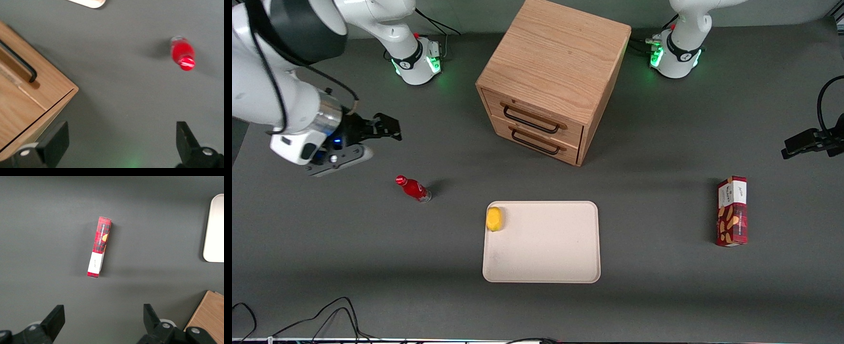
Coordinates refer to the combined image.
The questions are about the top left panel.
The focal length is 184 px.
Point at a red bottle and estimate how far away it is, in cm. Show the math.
Location: (183, 53)
Endpoints: (170, 53), (195, 53)
Apparent span = 195 − 170 = 25 px
Actual span ≈ 5.4 cm
Distance = focal length × actual span / apparent span = 184 × 5.4 / 25 = 39.7 cm
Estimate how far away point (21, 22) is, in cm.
57.8
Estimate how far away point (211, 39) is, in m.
0.51
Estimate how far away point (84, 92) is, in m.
0.62
